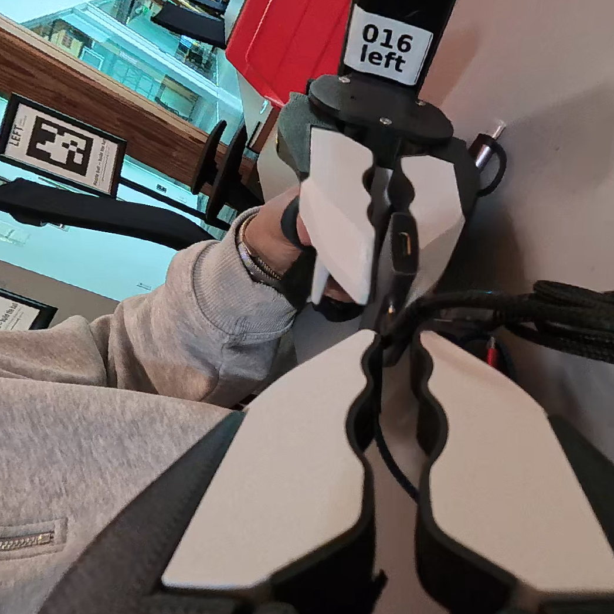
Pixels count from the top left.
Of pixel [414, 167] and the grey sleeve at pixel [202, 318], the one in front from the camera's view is pixel [414, 167].
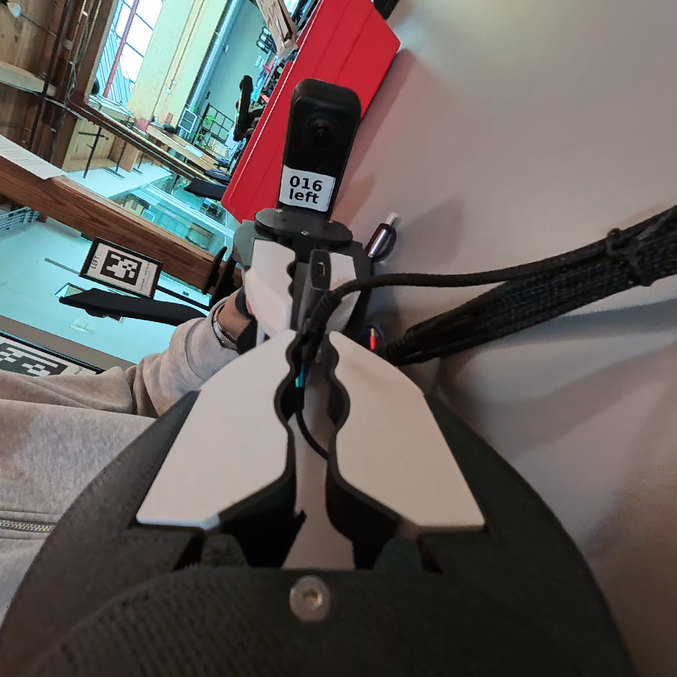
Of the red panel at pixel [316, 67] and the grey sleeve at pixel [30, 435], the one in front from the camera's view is the grey sleeve.
